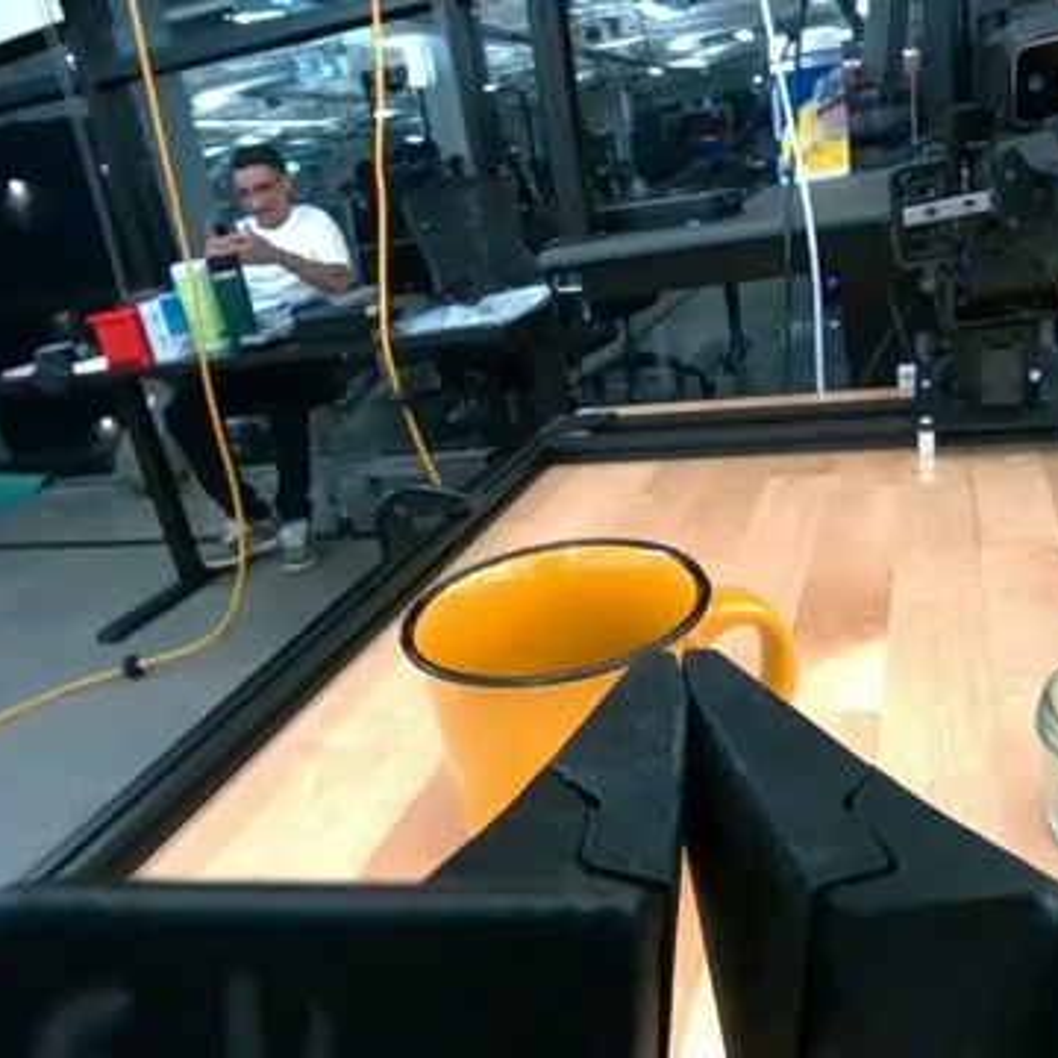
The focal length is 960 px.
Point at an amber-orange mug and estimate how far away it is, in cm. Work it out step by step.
Position in the image: (527, 633)
Endpoints: (435, 716), (732, 588)
Apparent size = √((732 - 435)² + (716 - 588)²) = 323 px
Real size ≈ 12.0 cm
Depth = focal length × real size / apparent size = 960 × 12.0 / 323 = 35.7 cm
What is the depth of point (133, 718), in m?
2.401
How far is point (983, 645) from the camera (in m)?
0.466
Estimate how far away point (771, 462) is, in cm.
76.8
